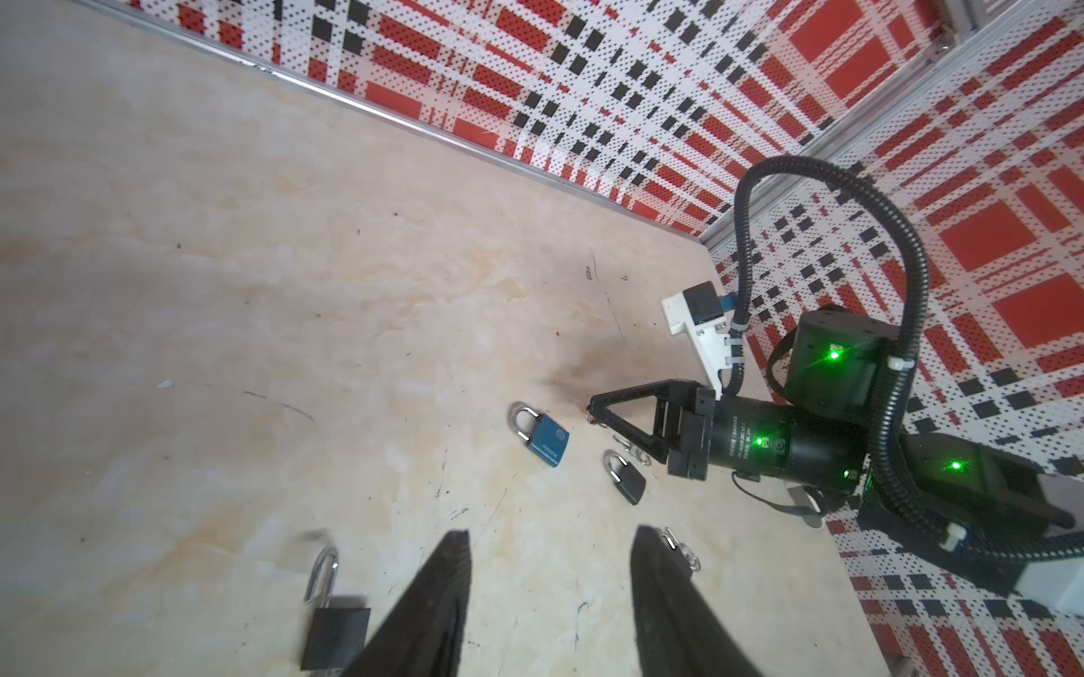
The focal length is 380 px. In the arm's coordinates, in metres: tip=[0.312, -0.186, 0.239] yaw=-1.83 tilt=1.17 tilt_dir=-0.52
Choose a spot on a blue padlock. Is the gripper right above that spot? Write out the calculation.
Blue padlock: at (547, 440)
Where the gripper would land: (364, 606)
Gap right in the picture ≈ 0.131 m
Gap up in the picture ≈ 0.125 m
Picture right, in the arm's axes = (cos(yaw), sin(yaw)) = (cos(-1.83), sin(-1.83)) = (-0.256, -0.967)
Picture up, in the arm's axes = (-sin(yaw), cos(yaw)) = (0.967, -0.256)
Move = gap right × picture right + gap up × picture up = 0.131 × (-0.256, -0.967) + 0.125 × (0.967, -0.256) = (0.087, -0.159) m
New position = tip + move = (0.312, -0.186) + (0.087, -0.159) = (0.399, -0.345) m
Distance to move = √(0.087² + (-0.159)²) = 0.181 m
Lined up (within 0.02 m)? 0.181 ≥ 0.02, so no
